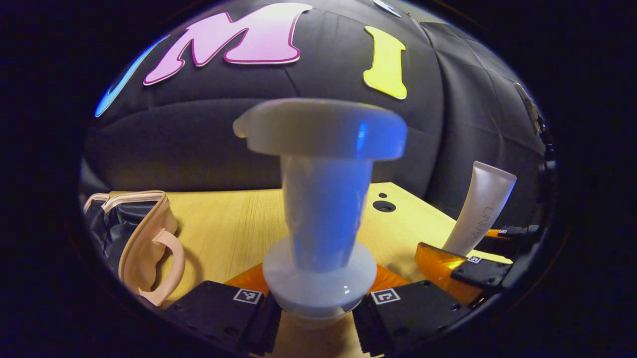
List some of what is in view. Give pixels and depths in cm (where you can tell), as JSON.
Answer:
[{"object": "tube", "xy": [482, 206]}, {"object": "pink suitcase", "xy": [147, 239]}, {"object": "white pump bottle", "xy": [320, 209], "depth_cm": 5.3}, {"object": "light wooden table", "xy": [229, 228], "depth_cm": 23.0}]

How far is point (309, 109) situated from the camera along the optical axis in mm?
37

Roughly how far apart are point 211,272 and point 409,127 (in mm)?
586

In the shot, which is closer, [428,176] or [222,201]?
[222,201]

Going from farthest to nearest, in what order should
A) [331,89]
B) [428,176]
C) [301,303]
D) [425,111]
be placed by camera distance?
[428,176]
[425,111]
[331,89]
[301,303]

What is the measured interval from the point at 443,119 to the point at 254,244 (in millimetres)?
717

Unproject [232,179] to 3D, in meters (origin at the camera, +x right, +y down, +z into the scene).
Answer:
(-0.214, -0.008, 0.343)

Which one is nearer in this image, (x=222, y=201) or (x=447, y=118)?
(x=222, y=201)

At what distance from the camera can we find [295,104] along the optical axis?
3.8cm

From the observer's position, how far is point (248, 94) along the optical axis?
245 mm

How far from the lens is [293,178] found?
0.167ft

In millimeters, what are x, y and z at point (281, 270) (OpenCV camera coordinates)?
(-23, 56, 76)

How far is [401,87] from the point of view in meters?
0.33

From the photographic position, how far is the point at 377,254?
20.8 cm

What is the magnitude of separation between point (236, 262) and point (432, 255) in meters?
0.24

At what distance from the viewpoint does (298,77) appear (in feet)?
0.84

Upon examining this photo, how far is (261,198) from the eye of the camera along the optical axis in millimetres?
343

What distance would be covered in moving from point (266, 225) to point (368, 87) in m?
0.40
